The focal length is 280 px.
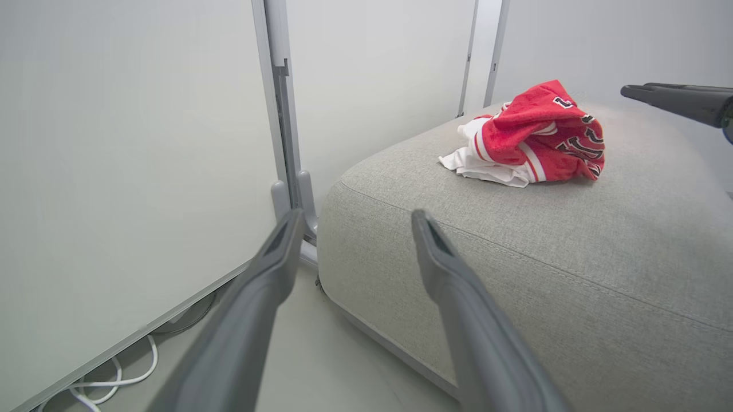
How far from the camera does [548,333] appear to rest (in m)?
0.266

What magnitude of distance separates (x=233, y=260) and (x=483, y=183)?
54.5 centimetres

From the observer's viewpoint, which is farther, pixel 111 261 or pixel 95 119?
pixel 111 261

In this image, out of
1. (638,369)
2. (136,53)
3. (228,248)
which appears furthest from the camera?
(228,248)

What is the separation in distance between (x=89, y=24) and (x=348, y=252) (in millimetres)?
460

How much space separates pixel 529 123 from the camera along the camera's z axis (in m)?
0.327

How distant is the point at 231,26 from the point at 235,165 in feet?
0.825

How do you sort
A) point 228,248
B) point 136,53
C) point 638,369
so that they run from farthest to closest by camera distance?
point 228,248 > point 136,53 > point 638,369

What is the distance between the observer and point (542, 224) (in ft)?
0.988

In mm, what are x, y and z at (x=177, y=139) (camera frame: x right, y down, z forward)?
(-320, -98, 464)

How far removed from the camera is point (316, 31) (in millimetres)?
623

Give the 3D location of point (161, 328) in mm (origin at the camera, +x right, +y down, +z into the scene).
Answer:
(-432, 277, 572)

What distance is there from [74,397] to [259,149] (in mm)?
559

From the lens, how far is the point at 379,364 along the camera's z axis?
525mm

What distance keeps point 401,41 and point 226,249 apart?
2.593 ft

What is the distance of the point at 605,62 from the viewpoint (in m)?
0.968

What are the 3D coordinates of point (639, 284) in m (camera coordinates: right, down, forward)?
(0.242, 0.077, 0.238)

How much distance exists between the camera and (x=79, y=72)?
0.342 meters

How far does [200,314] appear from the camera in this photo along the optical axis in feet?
2.001

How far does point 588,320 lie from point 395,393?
1.181ft

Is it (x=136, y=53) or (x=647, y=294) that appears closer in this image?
(x=647, y=294)

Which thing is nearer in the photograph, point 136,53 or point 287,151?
point 136,53

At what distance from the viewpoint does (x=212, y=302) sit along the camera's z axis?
64.2 cm
